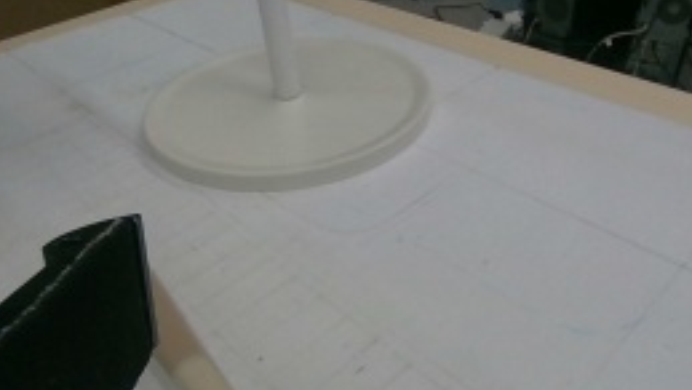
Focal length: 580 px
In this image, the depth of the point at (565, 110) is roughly 40.1 cm.
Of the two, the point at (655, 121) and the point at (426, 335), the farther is the point at (655, 121).
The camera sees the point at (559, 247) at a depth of 29.0 cm.
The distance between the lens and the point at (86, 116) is 45.2 cm.
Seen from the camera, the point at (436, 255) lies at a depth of 29.3 cm.
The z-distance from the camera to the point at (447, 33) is 53.2 cm.
